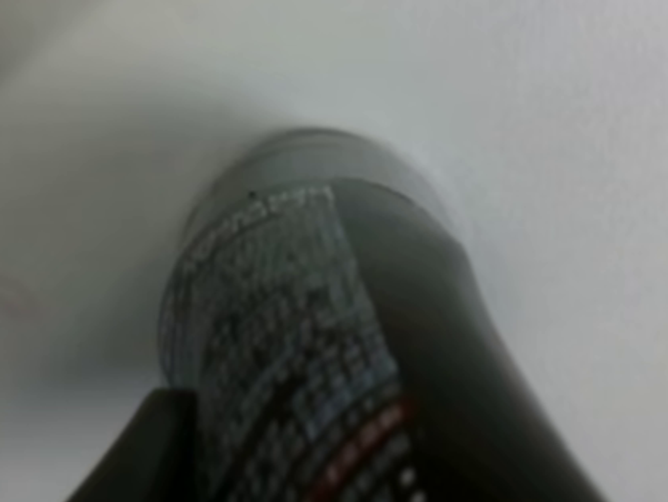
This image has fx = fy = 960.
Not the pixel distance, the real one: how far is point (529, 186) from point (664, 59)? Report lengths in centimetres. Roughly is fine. It's about 3 cm.
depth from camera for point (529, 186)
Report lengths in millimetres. Roughly 163 mm from the viewpoint.
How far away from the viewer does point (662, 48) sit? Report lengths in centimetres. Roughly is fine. Close to 15 cm.
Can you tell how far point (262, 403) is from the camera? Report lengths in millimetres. The depth is 84 mm.
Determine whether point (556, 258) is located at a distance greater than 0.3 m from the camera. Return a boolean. False
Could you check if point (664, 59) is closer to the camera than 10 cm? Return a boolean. False
